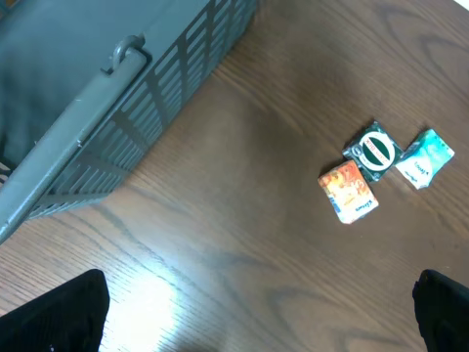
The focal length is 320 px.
[request] How much is the width of the packet at pixel (428, 154), in inches? Just the number.
[reply] 2.0
[request] Can you estimate how wide the package at pixel (344, 185) actually is, in inches? Just the number.
[reply] 2.1
[request] what length is the packet at pixel (428, 154)
[inches] Just the number.
[reply] 2.9
